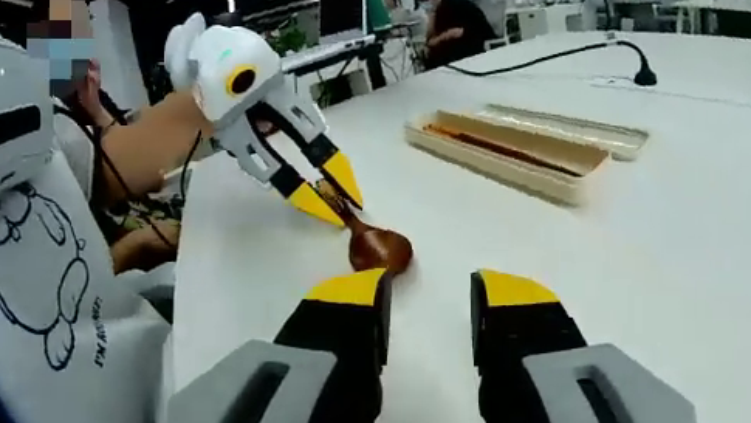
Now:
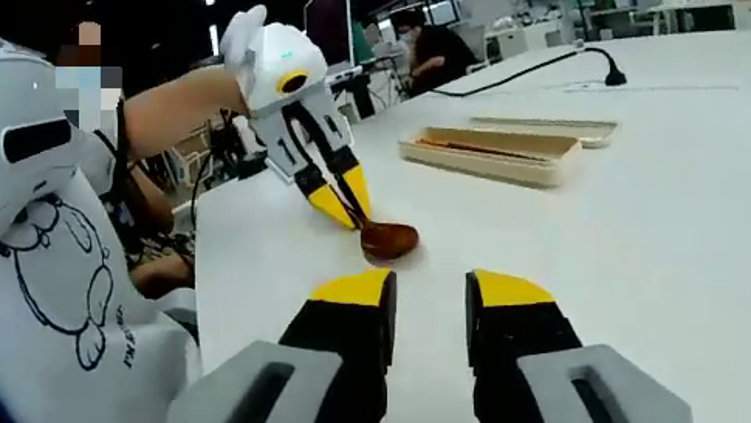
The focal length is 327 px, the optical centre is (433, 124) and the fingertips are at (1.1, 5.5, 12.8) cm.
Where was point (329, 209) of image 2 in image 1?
[312, 210]
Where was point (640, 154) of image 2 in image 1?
[669, 167]
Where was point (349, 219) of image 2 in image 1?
[337, 217]
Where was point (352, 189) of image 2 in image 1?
[338, 181]
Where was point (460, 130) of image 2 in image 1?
[474, 120]
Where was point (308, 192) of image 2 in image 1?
[288, 194]
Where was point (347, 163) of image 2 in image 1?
[327, 151]
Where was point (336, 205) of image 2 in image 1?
[320, 205]
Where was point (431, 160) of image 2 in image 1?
[439, 151]
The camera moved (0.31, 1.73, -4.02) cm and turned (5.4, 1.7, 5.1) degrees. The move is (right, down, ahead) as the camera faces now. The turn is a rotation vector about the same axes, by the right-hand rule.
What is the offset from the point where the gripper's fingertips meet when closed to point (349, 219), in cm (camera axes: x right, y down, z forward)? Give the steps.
Match in image 1: (337, 217)
Lens distortion: small
Corrected for the turn = (337, 217) rotated by (-5.4, -1.7, -5.1) degrees = (333, 261)
Disparity in y = 261 - 219 = 42 px
Pixels from centre = 261 - 124 = 137 px
Depth = (focal length * move down - pixels from centre * move ahead) / disparity = (327 * 1.73 - 137 * (-4.02)) / 42 = (565.71 - (-550.74)) / 42 = 1116.45 / 42 = 26.6 cm
Right of the camera ≈ -7.3 cm
Down from the camera ≈ 8.1 cm
Offset = (right, down, depth) - fingertips = (-7.3, 8.1, 26.6) - (1.1, 5.5, 12.8) = (-8.4, 2.6, 13.8) cm
Between the fingers? no
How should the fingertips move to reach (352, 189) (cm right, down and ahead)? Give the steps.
Match in image 1: (338, 181)
Lens distortion: small
Corrected for the turn = (338, 181) rotated by (-5.4, -1.7, -5.1) degrees = (332, 223)
Disparity in y = 223 - 189 = 34 px
Pixels from centre = 223 - 124 = 99 px
Depth = (focal length * move down - pixels from centre * move ahead) / disparity = (327 * 1.73 - 99 * (-4.02)) / 34 = (565.71 - (-397.98)) / 34 = 963.69 / 34 = 28.3 cm
Right of the camera ≈ -7.3 cm
Down from the camera ≈ 5.8 cm
Offset = (right, down, depth) - fingertips = (-7.3, 5.8, 28.3) - (1.1, 5.5, 12.8) = (-8.4, 0.3, 15.5) cm
Between the fingers? no
